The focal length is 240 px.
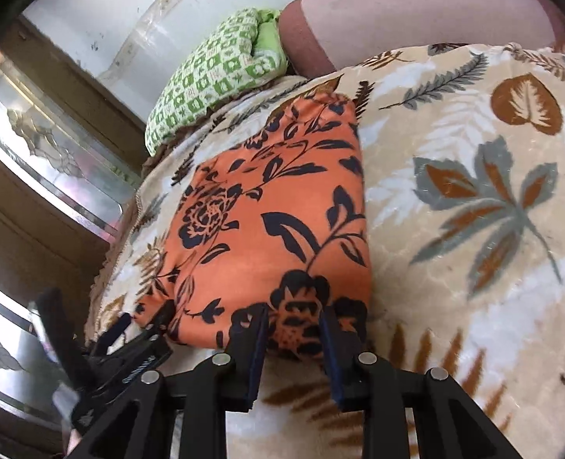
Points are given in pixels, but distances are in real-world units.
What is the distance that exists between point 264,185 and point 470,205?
0.547 feet

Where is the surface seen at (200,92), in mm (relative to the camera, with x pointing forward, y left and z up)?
(501, 204, 345)

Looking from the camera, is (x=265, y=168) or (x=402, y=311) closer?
(x=402, y=311)

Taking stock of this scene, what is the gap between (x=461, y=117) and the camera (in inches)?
7.33

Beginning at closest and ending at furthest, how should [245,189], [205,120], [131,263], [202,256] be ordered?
[202,256] < [245,189] < [131,263] < [205,120]

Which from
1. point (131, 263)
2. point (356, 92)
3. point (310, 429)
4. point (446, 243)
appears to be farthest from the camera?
point (131, 263)

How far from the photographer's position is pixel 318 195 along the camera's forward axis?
0.161m

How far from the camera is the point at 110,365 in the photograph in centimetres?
12.6

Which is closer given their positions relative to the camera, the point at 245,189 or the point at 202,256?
the point at 202,256

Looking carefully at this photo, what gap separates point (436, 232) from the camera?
14.7 cm

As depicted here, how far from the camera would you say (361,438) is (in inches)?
3.60

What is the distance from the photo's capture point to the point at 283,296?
13.4 centimetres

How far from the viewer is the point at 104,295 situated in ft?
1.414

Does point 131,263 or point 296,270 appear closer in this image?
point 296,270

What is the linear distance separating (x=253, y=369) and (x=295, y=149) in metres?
0.181

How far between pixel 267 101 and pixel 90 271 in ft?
3.012

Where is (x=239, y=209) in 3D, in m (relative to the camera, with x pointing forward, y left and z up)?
(0.192, 0.035, 0.016)

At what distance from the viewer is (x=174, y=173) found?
1.757 ft

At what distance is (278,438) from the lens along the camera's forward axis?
0.371 ft

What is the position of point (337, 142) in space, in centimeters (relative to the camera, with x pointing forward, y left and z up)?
(19.4, -4.6, 7.5)

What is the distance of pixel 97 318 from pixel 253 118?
0.563 meters

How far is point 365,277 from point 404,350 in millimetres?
51

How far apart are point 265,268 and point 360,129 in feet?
0.686
